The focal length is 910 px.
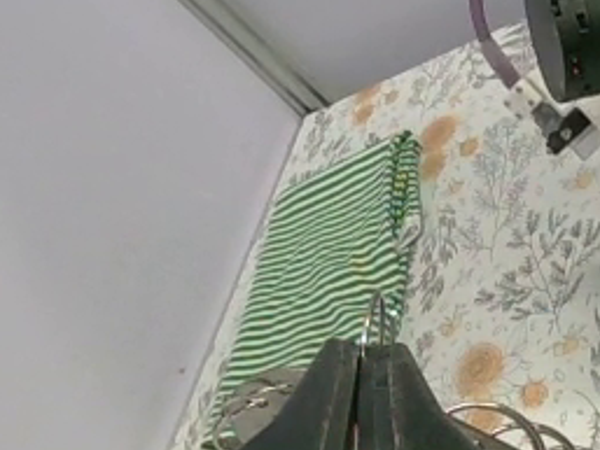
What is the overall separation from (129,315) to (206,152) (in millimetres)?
204

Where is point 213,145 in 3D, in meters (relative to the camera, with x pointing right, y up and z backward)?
(-0.090, 0.084, -0.979)

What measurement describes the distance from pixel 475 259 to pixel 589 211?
0.317ft

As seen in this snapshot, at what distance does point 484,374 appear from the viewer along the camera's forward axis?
591mm

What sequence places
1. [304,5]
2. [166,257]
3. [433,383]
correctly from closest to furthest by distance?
[433,383] < [166,257] < [304,5]

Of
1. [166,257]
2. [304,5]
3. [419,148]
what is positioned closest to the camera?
[419,148]

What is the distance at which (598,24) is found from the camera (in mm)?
327

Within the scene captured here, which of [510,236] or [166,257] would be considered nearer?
[510,236]

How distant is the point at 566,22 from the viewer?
1.076ft

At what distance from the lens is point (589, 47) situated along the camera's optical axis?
0.331 m

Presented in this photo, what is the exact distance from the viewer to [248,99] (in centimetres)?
103.2

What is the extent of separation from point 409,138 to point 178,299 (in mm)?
279

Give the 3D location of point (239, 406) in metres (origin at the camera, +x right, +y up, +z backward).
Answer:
(-0.049, -0.151, -0.754)

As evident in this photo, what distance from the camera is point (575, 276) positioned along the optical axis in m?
0.585

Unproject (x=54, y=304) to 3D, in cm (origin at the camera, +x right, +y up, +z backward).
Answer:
(-21.2, -7.0, -81.0)

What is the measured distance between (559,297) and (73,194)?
1.527ft

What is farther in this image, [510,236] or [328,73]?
[328,73]

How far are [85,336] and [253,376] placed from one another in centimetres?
16.2

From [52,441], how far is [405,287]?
1.071ft

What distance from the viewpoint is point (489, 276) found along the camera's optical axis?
2.126ft

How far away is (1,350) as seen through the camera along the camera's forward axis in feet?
2.515

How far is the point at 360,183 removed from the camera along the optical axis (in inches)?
32.33
